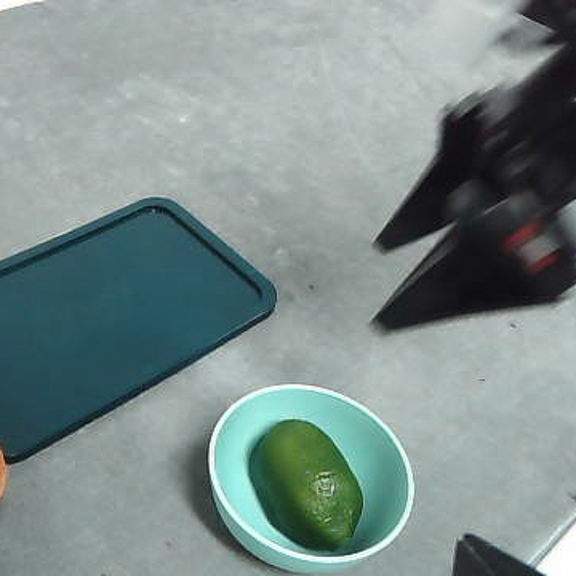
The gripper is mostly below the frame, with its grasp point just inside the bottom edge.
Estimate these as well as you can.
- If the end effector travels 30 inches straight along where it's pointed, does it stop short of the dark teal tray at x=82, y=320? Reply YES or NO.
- NO
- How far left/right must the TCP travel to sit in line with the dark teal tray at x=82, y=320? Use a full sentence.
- The lateral move that lines the hand up with the dark teal tray at x=82, y=320 is 3.2 inches left.
